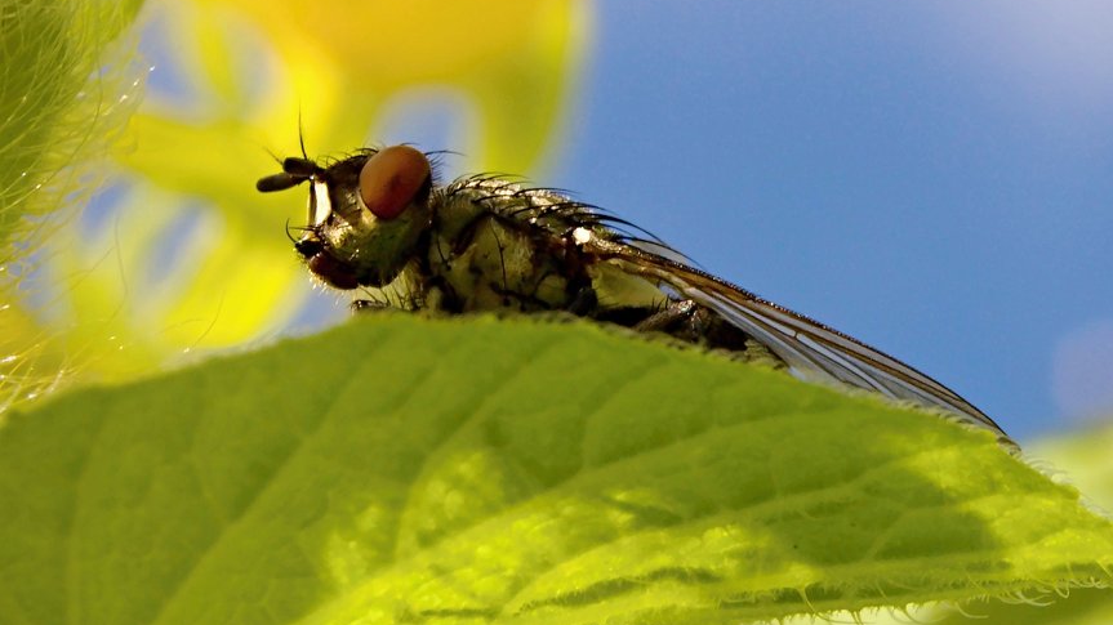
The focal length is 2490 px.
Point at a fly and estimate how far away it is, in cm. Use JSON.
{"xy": [555, 269], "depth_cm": 3.2}
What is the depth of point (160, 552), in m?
0.022
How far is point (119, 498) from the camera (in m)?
0.022
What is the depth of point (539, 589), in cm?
2.3
